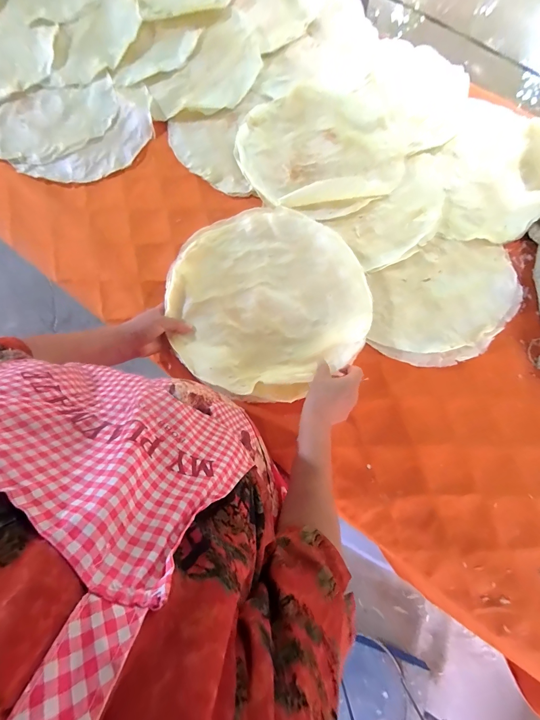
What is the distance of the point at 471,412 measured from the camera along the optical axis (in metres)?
0.561

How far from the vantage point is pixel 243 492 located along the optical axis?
0.265 metres

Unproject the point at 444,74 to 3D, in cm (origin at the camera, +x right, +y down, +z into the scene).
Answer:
(43.2, -70.7, 76.9)

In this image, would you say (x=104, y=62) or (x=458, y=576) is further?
(x=104, y=62)

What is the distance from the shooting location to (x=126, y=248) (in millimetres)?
639

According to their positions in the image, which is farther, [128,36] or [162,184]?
[128,36]

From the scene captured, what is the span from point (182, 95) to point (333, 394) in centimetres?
80.0

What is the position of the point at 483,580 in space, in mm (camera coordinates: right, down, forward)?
(344, 354, 499)

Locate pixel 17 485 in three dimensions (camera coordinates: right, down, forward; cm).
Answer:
(-13.1, 6.5, 16.0)

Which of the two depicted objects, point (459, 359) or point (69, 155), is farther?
point (69, 155)

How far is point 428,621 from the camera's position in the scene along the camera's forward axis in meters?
1.118

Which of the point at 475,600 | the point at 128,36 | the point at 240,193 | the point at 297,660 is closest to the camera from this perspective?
the point at 297,660

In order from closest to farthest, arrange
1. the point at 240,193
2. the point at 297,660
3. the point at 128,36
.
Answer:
the point at 297,660
the point at 240,193
the point at 128,36

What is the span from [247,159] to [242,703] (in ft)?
2.700

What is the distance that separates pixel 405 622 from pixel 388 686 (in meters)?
0.210

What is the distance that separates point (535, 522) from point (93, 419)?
2.236 ft

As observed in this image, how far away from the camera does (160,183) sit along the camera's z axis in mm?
693

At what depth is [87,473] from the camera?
0.191 meters

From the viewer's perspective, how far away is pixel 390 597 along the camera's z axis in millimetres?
1139

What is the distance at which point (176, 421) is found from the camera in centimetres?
26.4

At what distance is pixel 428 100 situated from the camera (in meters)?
0.748

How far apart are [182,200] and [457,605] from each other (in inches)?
36.21

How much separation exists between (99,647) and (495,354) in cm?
69.4
